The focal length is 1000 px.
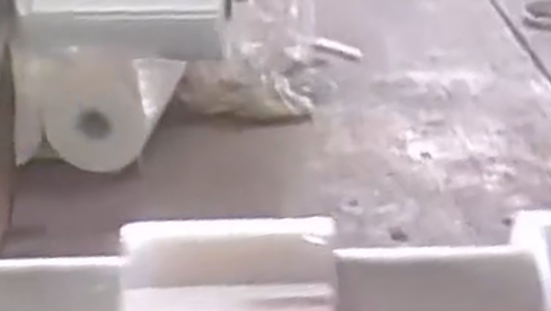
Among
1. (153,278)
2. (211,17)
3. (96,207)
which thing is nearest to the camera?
(153,278)

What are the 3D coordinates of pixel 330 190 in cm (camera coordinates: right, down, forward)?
(14.3, 9.1, 265.1)

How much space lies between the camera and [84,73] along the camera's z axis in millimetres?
2606

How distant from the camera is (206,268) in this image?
1.285 ft

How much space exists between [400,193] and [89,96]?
91.4cm

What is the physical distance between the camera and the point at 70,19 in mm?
2558

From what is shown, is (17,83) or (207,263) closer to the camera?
(207,263)

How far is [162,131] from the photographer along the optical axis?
9.757ft

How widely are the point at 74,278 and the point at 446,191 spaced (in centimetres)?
246.2

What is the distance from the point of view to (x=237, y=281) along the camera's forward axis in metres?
0.392

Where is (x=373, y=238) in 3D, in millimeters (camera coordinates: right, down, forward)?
(256, 219, 2662)

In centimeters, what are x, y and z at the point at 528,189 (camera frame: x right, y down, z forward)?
(68.5, 9.0, 275.7)

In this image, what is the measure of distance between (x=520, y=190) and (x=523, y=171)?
2.85 inches

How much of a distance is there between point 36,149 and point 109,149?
19.1 centimetres

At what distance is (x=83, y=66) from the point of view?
2601 millimetres

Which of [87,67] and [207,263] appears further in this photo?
[87,67]

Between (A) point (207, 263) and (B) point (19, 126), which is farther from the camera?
(B) point (19, 126)

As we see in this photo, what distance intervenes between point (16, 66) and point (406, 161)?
3.756 feet

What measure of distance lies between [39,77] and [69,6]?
0.203m

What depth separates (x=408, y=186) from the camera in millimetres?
2841

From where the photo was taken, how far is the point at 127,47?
2586 millimetres

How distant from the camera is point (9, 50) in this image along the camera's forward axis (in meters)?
2.537

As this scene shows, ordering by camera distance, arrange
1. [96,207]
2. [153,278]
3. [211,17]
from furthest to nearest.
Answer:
[96,207]
[211,17]
[153,278]
